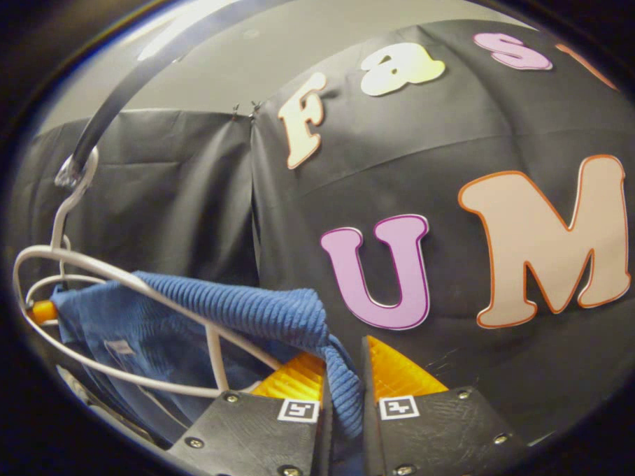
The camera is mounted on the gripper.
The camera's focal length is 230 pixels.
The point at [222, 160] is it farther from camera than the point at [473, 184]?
Yes.
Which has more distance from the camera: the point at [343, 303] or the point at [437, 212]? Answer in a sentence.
Between the point at [437, 212] and the point at [343, 303], the more distant from the lens is the point at [343, 303].
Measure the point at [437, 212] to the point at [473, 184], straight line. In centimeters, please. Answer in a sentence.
The distance separating the point at [437, 212] and the point at [473, 184] is roughly 9.4 cm.
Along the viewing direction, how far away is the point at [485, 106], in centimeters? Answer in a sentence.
In this image, the depth of the point at [485, 106] is roughly 25.6 cm.
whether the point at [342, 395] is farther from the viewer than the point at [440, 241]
No.
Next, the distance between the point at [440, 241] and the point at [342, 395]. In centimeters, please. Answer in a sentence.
The Euclidean distance from the point at [440, 241] to the point at [342, 395] measures 35.9 cm.
